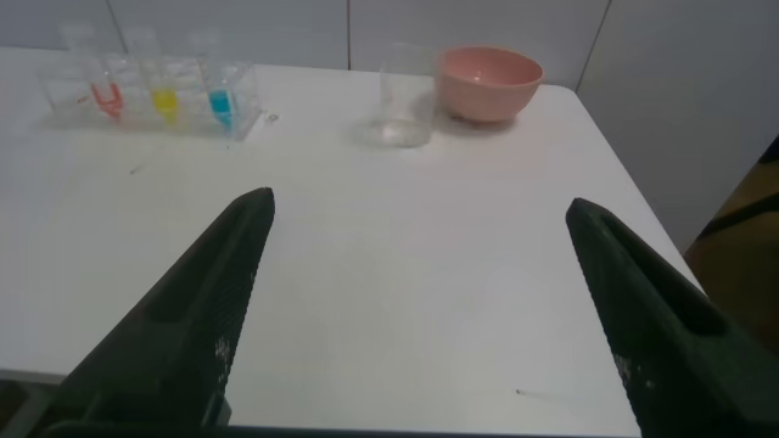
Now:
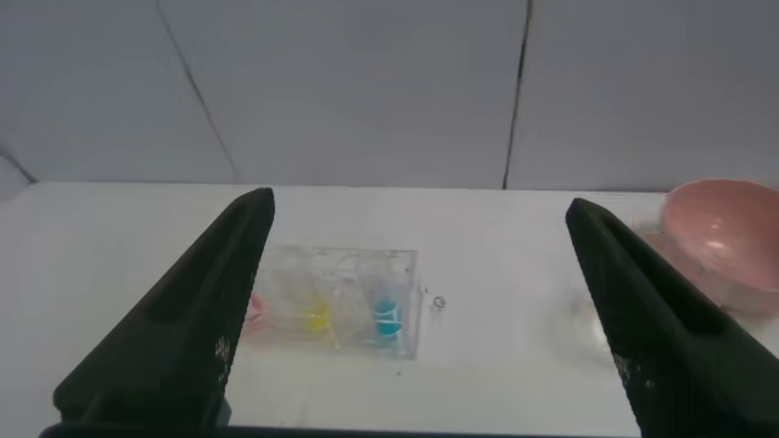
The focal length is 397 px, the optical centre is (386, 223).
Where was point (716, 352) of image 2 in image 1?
on the gripper
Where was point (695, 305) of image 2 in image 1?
on the gripper
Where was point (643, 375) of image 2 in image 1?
on the gripper
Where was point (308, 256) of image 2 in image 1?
hidden
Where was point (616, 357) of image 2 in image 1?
on the gripper
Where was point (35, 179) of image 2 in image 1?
out of view
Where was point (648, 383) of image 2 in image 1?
on the gripper
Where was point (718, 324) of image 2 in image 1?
on the gripper
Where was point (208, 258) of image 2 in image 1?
on the gripper
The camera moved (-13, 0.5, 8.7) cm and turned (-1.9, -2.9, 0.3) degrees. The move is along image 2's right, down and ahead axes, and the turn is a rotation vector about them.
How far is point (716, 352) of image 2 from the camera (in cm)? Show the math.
In image 1: it moves with the camera, so can't triangulate
Depth: about 7.0 cm
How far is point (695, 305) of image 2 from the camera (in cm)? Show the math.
In image 1: it moves with the camera, so can't triangulate
Depth: about 7.9 cm
